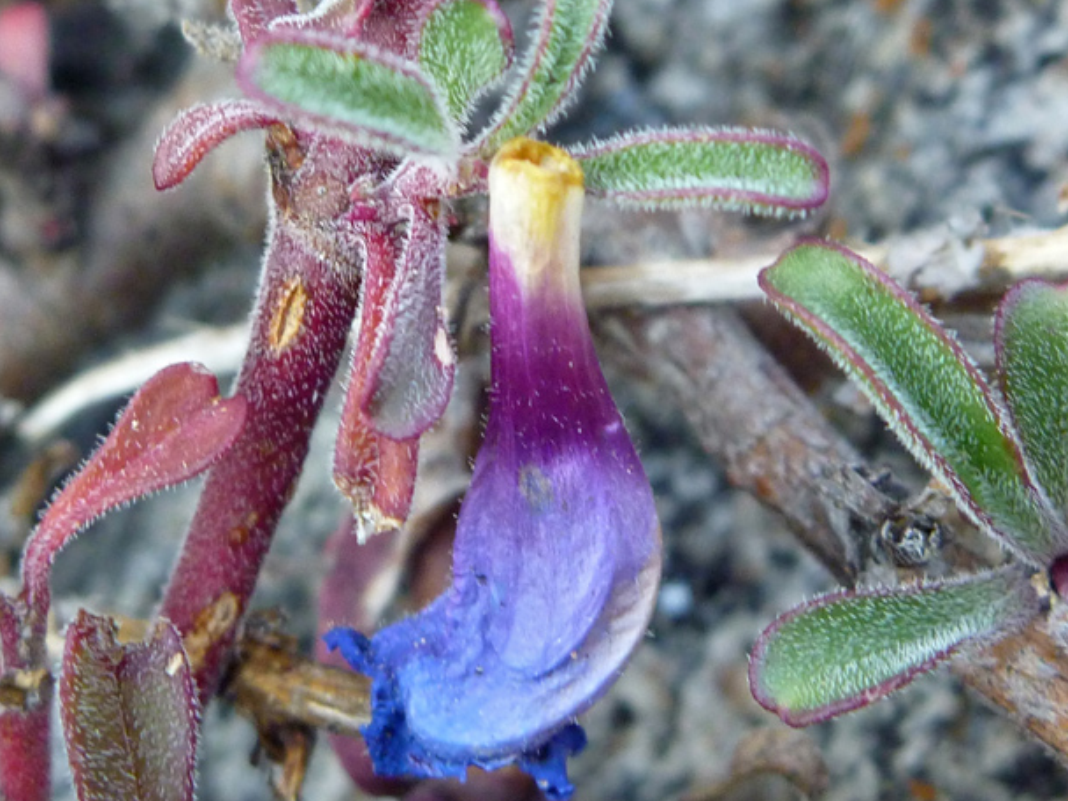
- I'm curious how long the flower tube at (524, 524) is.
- 1.9 cm.
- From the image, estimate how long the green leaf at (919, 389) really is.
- 1.2 cm.
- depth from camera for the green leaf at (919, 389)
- 6.1 cm.
